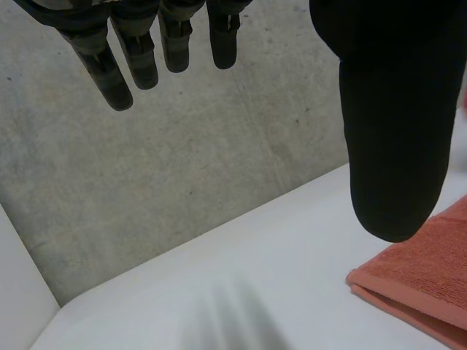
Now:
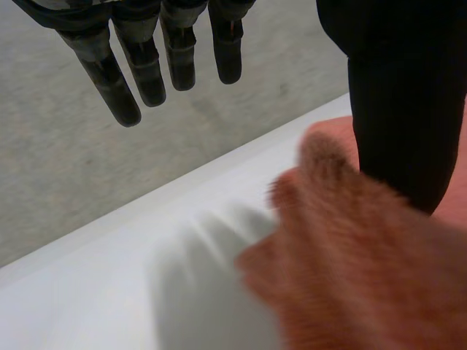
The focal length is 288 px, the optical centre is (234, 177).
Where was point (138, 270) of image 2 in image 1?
[259, 281]
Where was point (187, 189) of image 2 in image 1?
[273, 220]
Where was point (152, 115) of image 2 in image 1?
[239, 157]
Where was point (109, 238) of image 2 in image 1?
[218, 255]
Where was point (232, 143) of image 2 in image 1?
[302, 179]
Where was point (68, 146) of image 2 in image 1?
[177, 181]
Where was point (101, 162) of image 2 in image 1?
[199, 193]
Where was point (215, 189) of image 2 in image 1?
[300, 223]
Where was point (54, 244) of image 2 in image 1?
[165, 256]
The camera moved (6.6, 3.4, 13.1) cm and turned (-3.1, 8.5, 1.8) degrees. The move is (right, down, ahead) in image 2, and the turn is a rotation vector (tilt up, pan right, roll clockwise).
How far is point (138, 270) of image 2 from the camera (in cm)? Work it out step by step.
In image 1: (259, 281)
Lens distortion: small
Without the rotation = (259, 281) rotated by (3.1, -8.5, -1.8) degrees = (219, 263)
Shift in x = 219 - 138 = 81 px
Pixels from centre = 219 - 234 = -15 px
Depth = (focal length * move right - pixels from centre * move ahead) / shift = (288 * 6.6 - (-15) * 13.1) / 81 = (1900.8 - (-196.5)) / 81 = 2097.3 / 81 = 25.9 cm
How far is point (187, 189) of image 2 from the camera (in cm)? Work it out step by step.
In image 1: (273, 220)
Lens distortion: small
Without the rotation = (273, 220) rotated by (3.1, -8.5, -1.8) degrees = (231, 203)
Shift in x = 231 - 187 = 44 px
Pixels from centre = 231 - 234 = -3 px
Depth = (focal length * move right - pixels from centre * move ahead) / shift = (288 * 6.6 - (-3) * 13.1) / 44 = (1900.8 - (-39.3)) / 44 = 1940.1 / 44 = 44.1 cm
